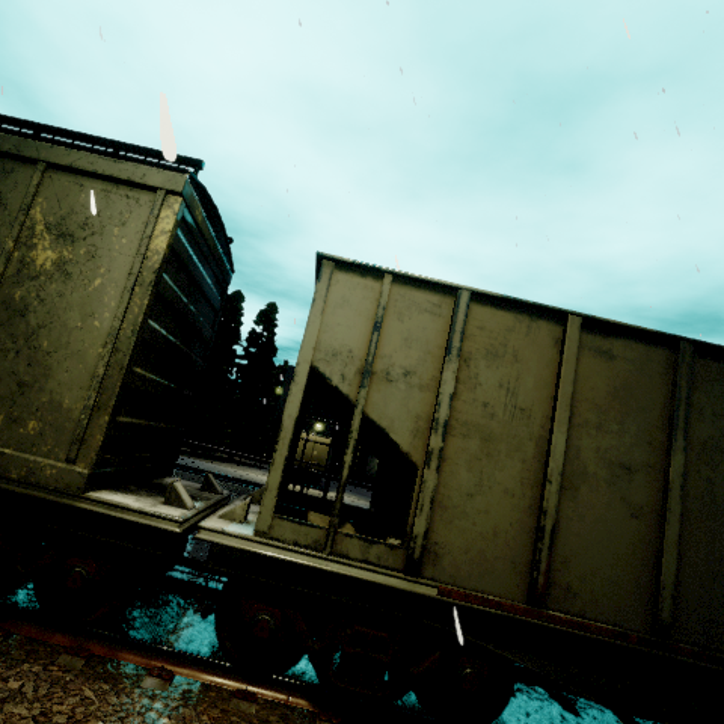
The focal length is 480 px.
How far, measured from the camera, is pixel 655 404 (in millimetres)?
5140

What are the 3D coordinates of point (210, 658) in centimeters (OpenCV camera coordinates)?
(-147, 284, 463)

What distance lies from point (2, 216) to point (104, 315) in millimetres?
1595

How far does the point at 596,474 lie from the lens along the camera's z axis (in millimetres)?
4953

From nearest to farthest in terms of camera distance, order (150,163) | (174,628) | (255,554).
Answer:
(255,554) < (150,163) < (174,628)

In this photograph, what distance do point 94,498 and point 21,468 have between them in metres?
0.74

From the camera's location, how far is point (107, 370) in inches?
180

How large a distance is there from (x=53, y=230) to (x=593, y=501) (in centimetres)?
609

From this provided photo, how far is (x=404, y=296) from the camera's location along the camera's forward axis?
200 inches

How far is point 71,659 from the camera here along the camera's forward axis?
428 centimetres

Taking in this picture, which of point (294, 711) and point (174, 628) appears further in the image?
point (174, 628)

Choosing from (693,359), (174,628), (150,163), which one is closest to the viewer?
(150,163)

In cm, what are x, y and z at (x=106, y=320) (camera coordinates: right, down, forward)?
(-259, -42, 466)

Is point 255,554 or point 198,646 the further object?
point 198,646

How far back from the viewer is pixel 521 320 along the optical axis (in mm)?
5153

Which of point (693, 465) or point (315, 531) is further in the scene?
point (693, 465)

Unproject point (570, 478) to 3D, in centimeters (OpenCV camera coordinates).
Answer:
(200, 112, 492)

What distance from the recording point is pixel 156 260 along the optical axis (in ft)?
15.8

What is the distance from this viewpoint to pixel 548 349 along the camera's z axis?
5128mm

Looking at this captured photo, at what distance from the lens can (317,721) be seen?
4.46 metres

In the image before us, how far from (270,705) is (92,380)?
138 inches

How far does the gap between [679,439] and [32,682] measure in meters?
6.22

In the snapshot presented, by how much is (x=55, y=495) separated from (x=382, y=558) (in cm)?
314
